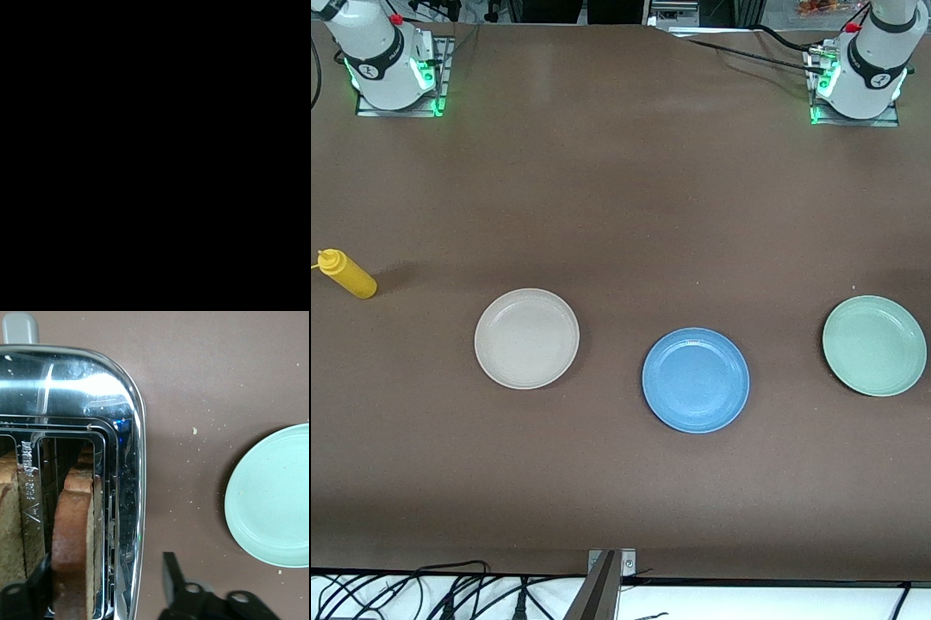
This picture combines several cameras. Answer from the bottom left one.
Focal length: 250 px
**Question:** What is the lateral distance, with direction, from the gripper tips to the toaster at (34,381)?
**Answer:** 0.045 metres left

